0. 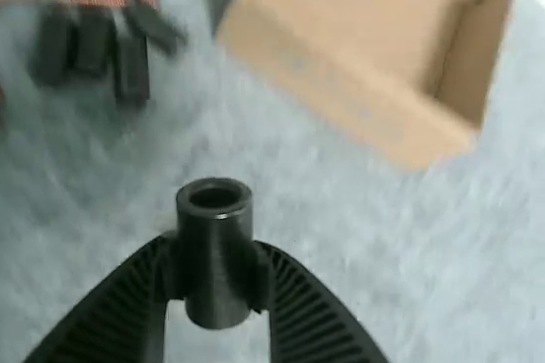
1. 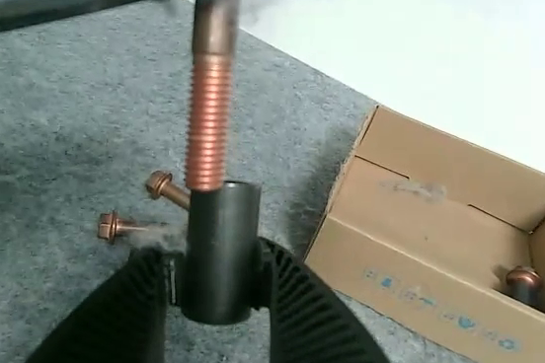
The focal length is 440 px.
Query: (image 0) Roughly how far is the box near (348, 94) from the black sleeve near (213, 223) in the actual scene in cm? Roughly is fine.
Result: 17 cm
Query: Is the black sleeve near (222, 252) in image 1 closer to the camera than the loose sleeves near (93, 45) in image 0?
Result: Yes
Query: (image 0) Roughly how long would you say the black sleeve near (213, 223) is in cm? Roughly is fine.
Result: 4 cm
